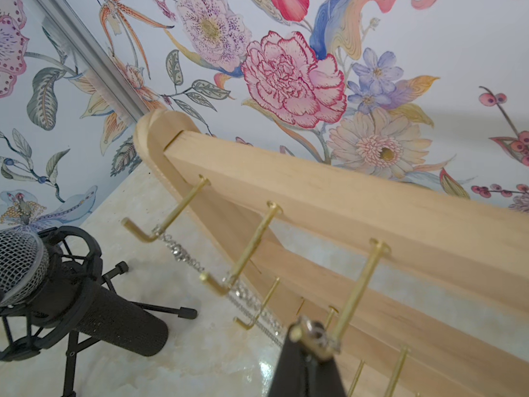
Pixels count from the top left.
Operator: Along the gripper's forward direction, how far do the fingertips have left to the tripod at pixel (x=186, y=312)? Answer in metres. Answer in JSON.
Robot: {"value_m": 0.209}
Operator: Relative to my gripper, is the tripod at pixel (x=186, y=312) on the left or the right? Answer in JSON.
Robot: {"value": "left"}
